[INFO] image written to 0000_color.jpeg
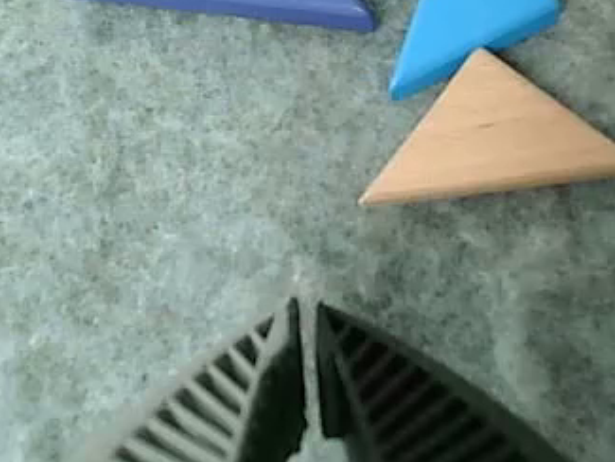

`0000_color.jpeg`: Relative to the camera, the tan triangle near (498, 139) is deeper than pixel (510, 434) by 4.5 centimeters.
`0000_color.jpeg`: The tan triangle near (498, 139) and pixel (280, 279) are 4.6 centimeters apart.
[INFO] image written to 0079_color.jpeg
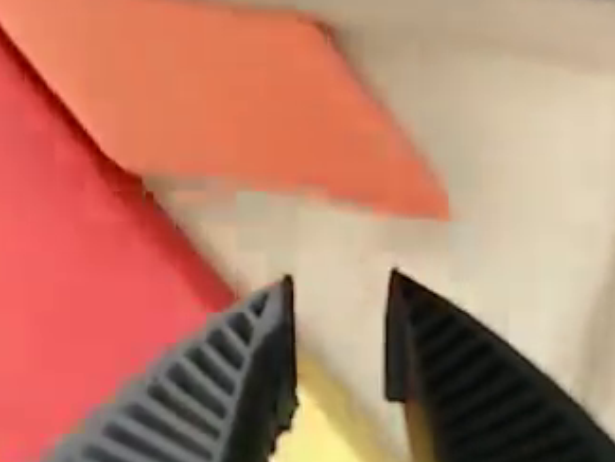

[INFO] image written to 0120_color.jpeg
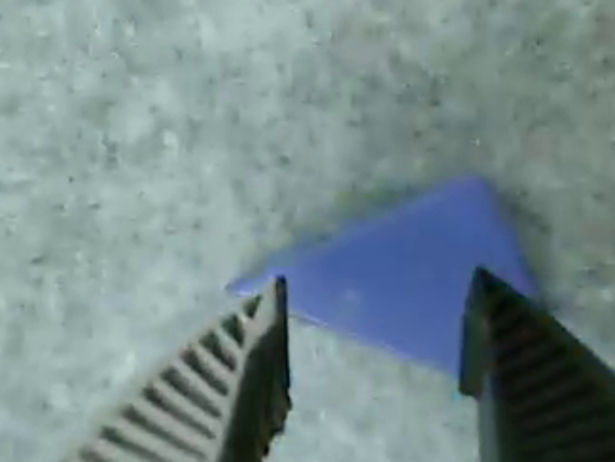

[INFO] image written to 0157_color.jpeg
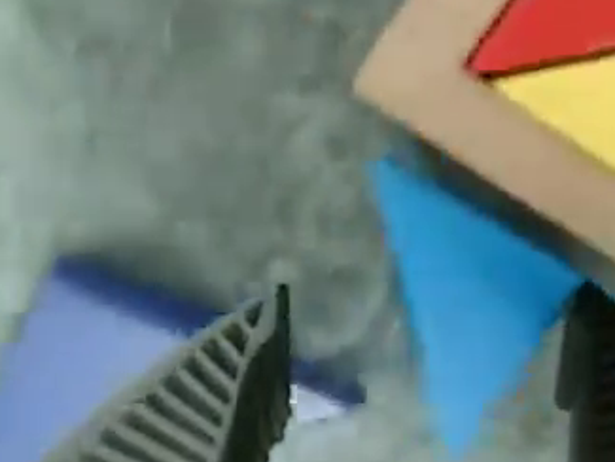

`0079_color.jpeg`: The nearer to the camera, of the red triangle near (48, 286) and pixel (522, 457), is pixel (522, 457).
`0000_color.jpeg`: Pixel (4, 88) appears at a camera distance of 17.4 centimeters.
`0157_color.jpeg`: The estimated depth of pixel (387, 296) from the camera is 12.7 centimeters.
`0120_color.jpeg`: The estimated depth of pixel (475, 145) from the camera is 14.7 centimeters.
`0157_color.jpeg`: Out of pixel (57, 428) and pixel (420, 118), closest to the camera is pixel (420, 118).
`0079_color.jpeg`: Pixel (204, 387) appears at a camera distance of 10.1 centimeters.
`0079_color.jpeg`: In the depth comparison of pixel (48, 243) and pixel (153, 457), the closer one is pixel (153, 457).
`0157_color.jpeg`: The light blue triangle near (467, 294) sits 11.3 centimeters from the camera.
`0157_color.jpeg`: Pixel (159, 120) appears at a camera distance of 11.9 centimeters.
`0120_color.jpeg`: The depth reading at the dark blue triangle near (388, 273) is 14.3 centimeters.
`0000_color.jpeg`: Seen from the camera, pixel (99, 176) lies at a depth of 16.6 centimeters.
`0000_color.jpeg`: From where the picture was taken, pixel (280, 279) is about 15.5 centimeters away.
